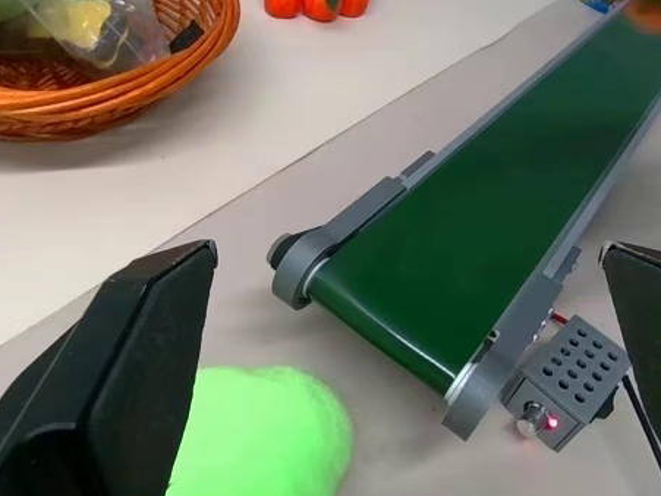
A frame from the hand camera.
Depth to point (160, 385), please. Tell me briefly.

From where the picture was taken, point (160, 385) is about 7.6 cm away.

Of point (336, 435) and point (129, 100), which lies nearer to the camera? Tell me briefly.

Between point (336, 435) and point (129, 100), the lens is nearest to point (336, 435).

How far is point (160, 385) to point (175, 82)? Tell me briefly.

Point (160, 385) and point (175, 82) are 34.7 cm apart.

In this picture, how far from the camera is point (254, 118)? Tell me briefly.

Point (254, 118) lies at roughly 44.6 cm from the camera.

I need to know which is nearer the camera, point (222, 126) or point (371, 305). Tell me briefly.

From the camera's viewpoint, the closer of point (222, 126) and point (371, 305) is point (371, 305).

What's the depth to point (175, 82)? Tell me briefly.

The camera sees point (175, 82) at a depth of 38.8 cm.

